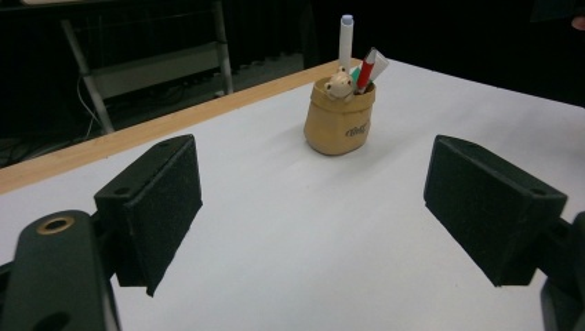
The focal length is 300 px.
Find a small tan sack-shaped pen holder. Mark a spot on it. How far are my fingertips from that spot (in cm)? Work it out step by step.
Where the fingertips would meet: at (305, 153), depth: about 10.8 cm
Small tan sack-shaped pen holder: at (338, 117), depth: about 34.4 cm
Ahead = object depth - fingertip depth = 34.4 - 10.8 = 23.6 cm
Right of the fingertips: about 4.9 cm
Down from the fingertips: about -5.1 cm
Total distance = sqrt(ahead^2 + right^2 + down^2) = sqrt(23.6^2 + 4.9^2 + (-5.1)^2) = 24.6 cm
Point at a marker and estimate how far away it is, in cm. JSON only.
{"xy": [346, 29], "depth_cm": 30.2}
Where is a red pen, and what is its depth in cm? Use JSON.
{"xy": [369, 61], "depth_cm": 28.9}
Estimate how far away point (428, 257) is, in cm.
25.3
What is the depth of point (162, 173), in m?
0.079
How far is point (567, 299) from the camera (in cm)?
6.1
